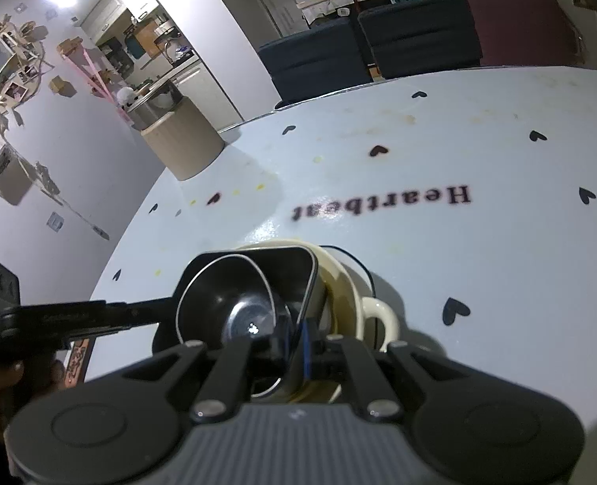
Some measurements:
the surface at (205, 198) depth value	48.9 centimetres
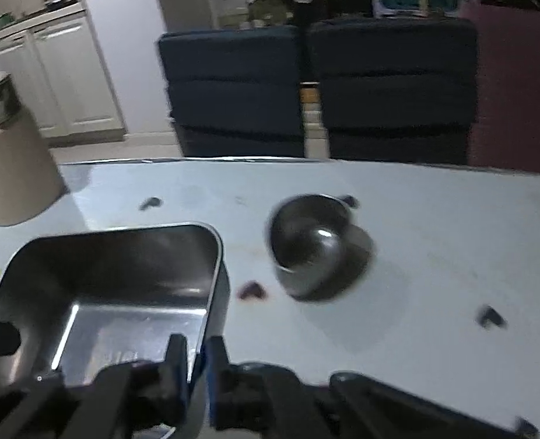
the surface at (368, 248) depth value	46.5 centimetres
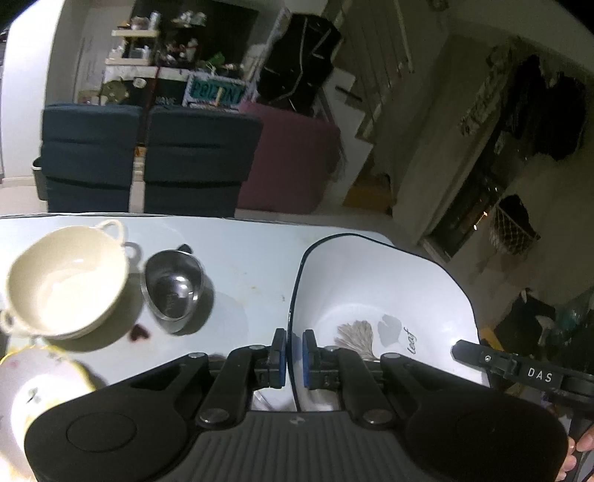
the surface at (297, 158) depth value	185.6 centimetres
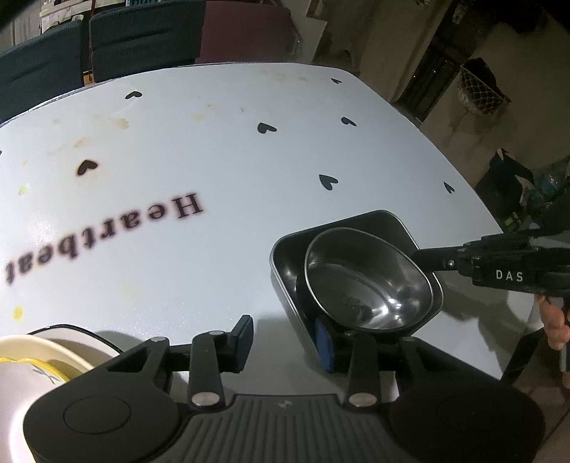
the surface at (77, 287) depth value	16.6 centimetres
